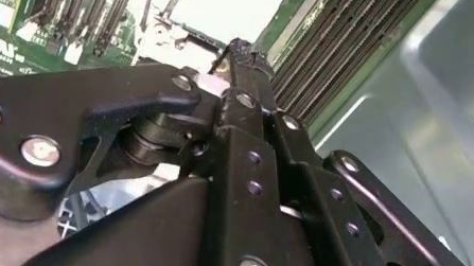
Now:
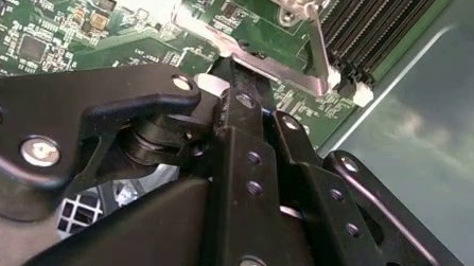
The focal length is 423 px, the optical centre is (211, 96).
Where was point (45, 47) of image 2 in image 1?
hidden
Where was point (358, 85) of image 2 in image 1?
hidden
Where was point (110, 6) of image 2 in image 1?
hidden
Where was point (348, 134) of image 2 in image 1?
hidden
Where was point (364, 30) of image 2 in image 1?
[298, 94]
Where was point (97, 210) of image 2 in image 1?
hidden
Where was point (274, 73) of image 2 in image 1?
hidden
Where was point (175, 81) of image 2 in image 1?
on the gripper
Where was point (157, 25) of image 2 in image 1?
hidden
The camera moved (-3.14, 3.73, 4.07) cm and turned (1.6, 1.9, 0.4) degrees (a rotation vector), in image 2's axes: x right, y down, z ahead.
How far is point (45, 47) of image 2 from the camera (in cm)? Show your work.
Match in image 1: hidden, so can't triangulate
Estimated depth ≈ 20.3 cm
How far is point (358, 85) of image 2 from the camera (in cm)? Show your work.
Match in image 1: hidden, so can't triangulate
Estimated depth ≈ 20.6 cm
